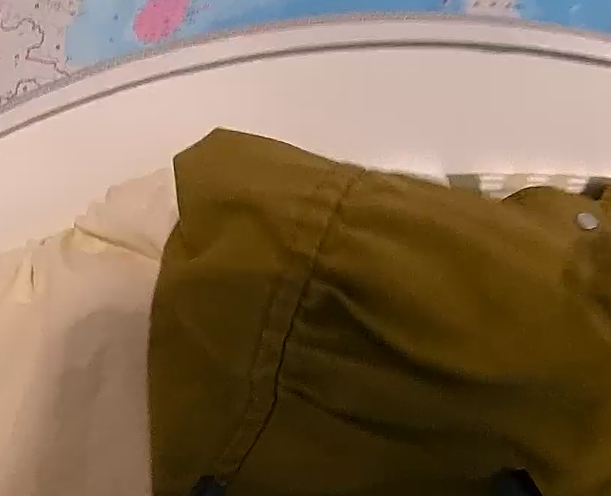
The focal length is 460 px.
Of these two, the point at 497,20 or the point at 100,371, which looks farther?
the point at 497,20

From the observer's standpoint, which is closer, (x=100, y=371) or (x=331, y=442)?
(x=331, y=442)

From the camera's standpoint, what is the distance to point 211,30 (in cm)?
24.5

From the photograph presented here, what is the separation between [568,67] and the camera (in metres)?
0.255

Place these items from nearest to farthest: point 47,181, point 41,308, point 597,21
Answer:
point 41,308, point 597,21, point 47,181

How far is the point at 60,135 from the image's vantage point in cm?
27.2

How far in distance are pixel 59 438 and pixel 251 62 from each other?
8.70 inches

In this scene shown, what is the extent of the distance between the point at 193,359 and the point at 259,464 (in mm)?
36

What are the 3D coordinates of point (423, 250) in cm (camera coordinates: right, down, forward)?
(3.3, 0.0, 12.7)

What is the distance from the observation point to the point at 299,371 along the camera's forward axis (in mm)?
120

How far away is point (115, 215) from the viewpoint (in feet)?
0.712

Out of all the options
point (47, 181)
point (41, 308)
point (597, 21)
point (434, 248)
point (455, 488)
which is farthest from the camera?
point (47, 181)

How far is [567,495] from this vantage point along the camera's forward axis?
0.098m

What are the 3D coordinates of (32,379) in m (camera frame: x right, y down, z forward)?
(-0.106, 0.043, 0.148)

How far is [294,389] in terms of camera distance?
0.388 ft

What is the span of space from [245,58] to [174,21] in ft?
0.163

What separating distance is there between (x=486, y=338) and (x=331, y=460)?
0.178ft

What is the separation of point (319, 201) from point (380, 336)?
4.4 centimetres

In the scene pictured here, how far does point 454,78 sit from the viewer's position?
0.266 m

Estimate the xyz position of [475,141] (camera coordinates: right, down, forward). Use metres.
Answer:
(0.111, -0.077, 0.291)

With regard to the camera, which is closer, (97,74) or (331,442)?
(331,442)

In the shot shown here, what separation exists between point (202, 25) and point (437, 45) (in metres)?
0.138

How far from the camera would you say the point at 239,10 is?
239 millimetres
